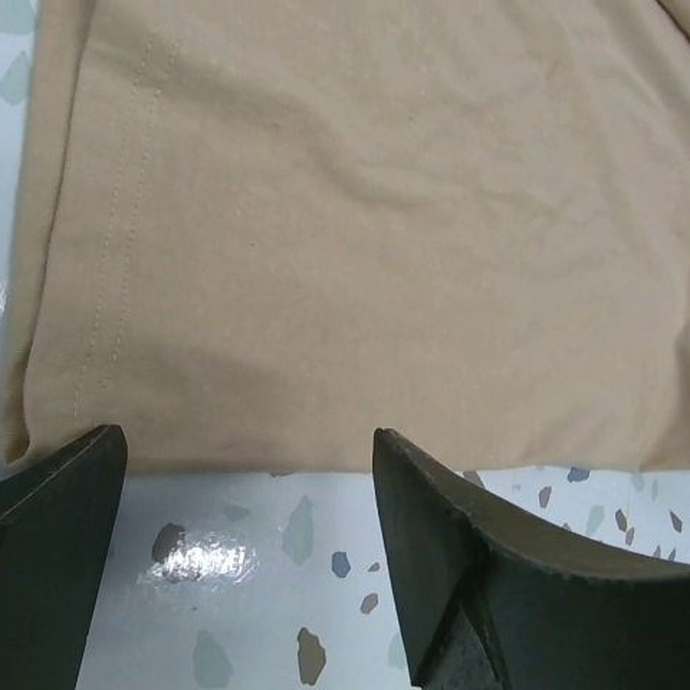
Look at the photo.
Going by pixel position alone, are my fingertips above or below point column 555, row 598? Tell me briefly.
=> The fingertips appear above point column 555, row 598 in the photo.
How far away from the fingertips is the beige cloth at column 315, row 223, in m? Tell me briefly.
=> Approximately 0.083 metres.
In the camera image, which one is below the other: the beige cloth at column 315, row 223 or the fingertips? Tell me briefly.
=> In the camera image, the fingertips are below the beige cloth at column 315, row 223.
